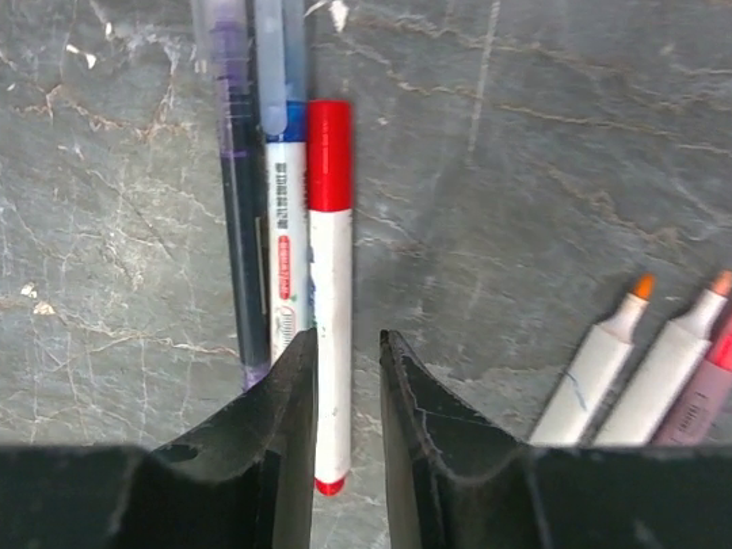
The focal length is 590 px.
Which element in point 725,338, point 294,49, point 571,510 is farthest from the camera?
point 725,338

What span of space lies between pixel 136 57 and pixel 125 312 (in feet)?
0.25

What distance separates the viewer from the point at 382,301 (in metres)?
0.18

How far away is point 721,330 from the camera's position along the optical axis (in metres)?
0.18

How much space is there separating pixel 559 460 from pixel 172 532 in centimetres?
2.7

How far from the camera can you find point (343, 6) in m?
0.16

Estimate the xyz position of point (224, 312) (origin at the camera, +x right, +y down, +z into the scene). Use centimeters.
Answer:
(-4.5, 1.2, 18.4)

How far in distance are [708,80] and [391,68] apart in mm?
89

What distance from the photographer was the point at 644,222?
0.18 m

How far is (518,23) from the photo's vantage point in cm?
16.2

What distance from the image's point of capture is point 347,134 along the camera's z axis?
0.538 feet

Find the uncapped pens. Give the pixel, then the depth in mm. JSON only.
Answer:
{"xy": [666, 368], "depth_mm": 180}

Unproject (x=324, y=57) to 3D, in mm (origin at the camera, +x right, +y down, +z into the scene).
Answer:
(-12, -61, 165)

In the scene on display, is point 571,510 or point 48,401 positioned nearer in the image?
point 571,510

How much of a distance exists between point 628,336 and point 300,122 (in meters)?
0.12

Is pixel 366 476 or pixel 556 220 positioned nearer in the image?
pixel 556 220

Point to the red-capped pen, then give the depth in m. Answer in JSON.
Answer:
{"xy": [330, 301], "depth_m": 0.173}

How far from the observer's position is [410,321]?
18.4 cm

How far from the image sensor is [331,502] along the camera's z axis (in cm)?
20.1
